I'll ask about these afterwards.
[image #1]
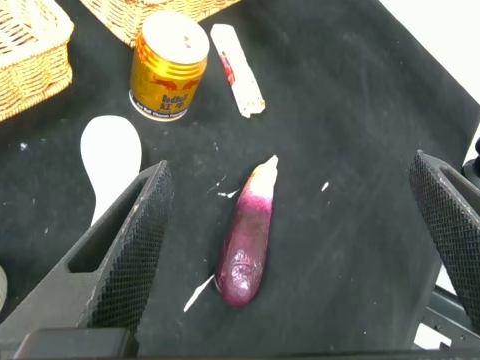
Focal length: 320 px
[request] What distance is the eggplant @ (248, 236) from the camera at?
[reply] 289 mm
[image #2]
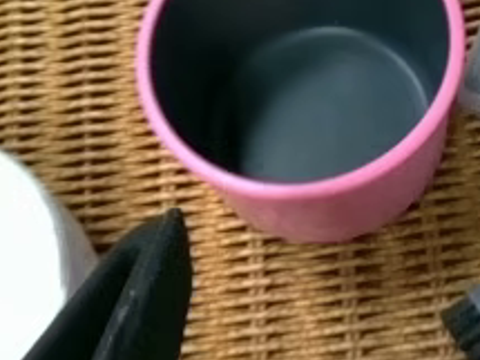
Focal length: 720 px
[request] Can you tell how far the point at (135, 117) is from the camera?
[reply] 266 mm
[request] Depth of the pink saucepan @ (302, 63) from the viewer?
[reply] 237 mm
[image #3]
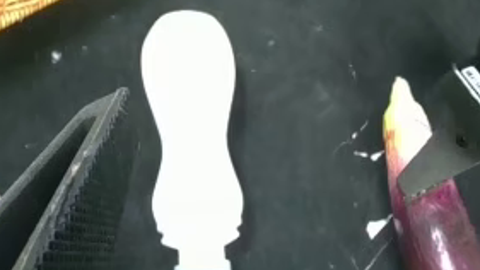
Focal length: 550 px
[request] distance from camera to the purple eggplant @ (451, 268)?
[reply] 270 mm
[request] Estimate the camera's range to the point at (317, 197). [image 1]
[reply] 385 mm
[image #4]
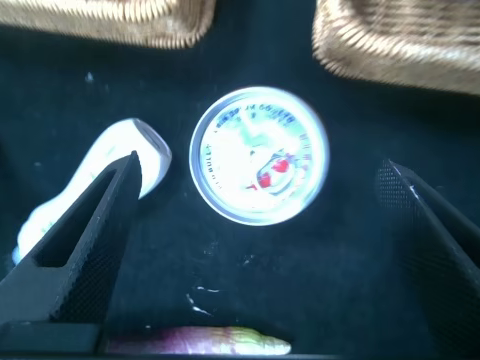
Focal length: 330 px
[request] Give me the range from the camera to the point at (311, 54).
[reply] 216 mm
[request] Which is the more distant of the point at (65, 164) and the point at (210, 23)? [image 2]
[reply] the point at (65, 164)
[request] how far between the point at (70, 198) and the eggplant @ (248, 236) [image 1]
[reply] 155 mm
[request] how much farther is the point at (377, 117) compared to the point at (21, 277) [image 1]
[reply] 248 mm
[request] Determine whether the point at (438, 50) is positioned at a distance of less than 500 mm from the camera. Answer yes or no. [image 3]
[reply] yes
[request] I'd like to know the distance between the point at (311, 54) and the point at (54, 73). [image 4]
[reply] 191 mm
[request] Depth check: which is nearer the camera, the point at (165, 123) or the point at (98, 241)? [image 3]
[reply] the point at (98, 241)
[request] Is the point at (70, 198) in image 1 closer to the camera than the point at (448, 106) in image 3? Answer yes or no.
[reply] no
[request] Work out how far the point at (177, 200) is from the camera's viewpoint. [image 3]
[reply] 267 mm
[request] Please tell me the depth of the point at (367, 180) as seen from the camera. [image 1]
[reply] 431 mm
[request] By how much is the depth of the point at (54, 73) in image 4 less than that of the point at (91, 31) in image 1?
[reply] 113 mm
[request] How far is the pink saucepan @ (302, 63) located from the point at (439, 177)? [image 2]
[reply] 58 mm
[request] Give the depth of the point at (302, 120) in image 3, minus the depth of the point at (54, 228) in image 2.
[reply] 105 mm
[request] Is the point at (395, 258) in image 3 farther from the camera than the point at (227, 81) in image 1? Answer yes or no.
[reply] no
